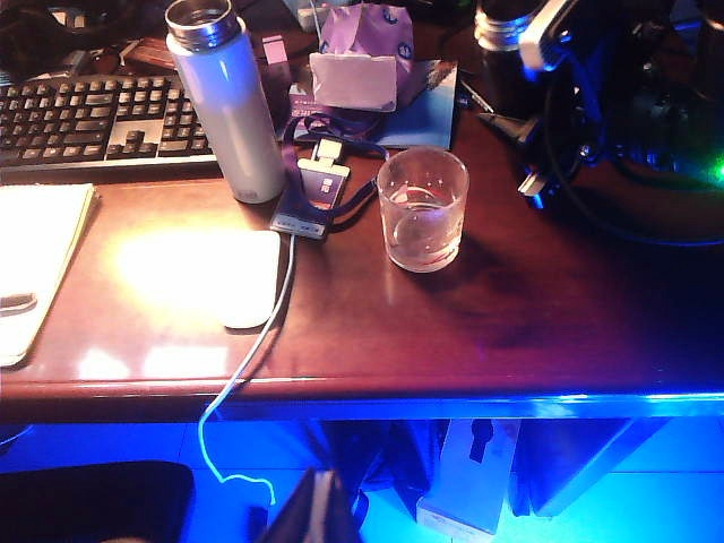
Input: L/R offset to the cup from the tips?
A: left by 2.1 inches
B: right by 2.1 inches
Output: B
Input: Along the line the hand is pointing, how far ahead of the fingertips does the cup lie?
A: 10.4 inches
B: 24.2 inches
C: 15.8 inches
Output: C
